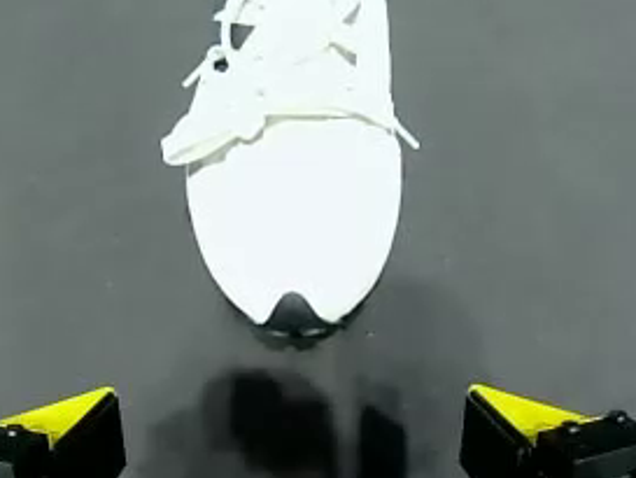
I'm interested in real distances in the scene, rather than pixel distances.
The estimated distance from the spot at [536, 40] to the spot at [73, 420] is 33.5 cm.
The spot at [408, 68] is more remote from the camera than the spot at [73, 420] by 19.7 cm.
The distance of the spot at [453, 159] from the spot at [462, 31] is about 9.7 cm.
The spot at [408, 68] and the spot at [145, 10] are 18.5 cm apart.
